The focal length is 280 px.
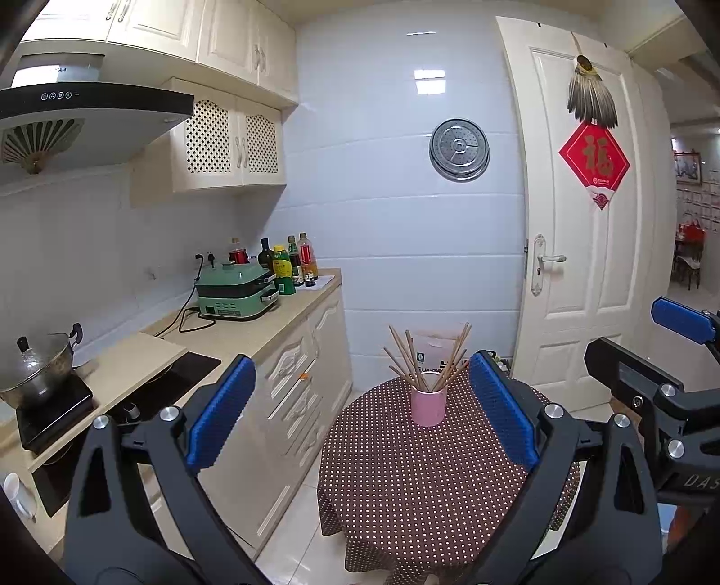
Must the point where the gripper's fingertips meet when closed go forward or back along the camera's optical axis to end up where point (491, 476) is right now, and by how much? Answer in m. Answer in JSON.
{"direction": "forward", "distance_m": 0.253}

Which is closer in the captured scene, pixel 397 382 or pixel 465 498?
pixel 465 498

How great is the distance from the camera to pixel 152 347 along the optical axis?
66.0 cm

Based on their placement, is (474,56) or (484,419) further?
(474,56)

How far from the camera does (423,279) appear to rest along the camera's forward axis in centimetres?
135.5

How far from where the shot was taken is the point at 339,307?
147.4cm

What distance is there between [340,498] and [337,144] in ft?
4.540

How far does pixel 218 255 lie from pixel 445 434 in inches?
51.44

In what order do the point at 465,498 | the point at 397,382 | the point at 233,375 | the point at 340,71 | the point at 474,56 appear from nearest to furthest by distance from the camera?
1. the point at 233,375
2. the point at 465,498
3. the point at 397,382
4. the point at 474,56
5. the point at 340,71

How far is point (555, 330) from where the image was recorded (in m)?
1.022

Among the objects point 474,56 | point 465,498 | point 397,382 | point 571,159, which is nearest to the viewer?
point 465,498

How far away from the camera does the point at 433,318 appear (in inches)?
55.07

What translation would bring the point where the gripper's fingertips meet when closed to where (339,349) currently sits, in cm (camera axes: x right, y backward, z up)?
(-12.1, -132.9, -34.8)

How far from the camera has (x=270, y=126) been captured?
1211 millimetres

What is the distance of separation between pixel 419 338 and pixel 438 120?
103.9cm

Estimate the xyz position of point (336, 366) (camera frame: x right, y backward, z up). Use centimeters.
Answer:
(-13.3, -143.0, -47.4)

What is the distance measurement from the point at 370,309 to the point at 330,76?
1.274 meters

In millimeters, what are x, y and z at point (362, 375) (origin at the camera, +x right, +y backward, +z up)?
(8, -1641, -596)

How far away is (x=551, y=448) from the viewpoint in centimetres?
4.8

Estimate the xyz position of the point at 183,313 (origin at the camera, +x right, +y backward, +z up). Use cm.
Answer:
(-80.2, -105.6, -16.0)

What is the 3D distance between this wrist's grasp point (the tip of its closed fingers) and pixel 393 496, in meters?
0.447

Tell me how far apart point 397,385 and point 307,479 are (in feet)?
2.656

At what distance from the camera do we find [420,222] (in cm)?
127.6

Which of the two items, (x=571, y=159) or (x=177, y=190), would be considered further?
(x=571, y=159)

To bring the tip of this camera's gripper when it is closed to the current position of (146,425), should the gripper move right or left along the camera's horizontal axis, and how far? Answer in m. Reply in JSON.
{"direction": "left", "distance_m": 0.065}

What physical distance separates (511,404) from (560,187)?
1147mm

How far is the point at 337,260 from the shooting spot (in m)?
1.455
